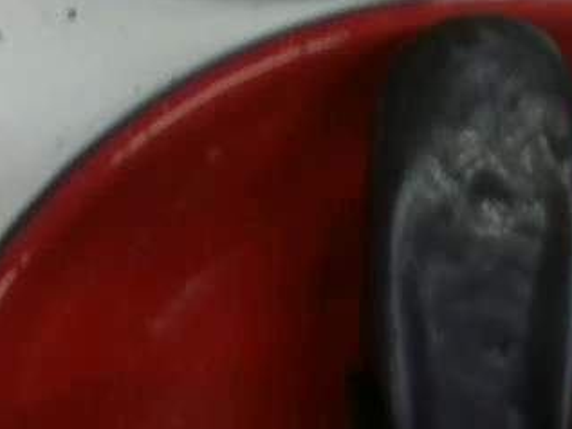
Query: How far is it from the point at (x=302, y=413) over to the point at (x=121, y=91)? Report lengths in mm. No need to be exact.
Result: Around 95 mm.
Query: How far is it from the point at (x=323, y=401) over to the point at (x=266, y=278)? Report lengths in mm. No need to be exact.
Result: Around 30 mm.
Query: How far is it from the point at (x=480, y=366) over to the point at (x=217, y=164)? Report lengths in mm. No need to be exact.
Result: Around 89 mm.
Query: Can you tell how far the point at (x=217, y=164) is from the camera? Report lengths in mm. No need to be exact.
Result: The depth is 229 mm.
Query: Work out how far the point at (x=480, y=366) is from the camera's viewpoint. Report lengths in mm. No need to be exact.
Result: 158 mm or so.
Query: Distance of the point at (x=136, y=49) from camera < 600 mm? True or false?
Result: True
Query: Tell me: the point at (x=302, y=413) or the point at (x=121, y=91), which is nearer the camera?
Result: Should be the point at (x=302, y=413).
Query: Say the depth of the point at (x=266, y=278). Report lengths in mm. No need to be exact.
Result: It's 244 mm away.
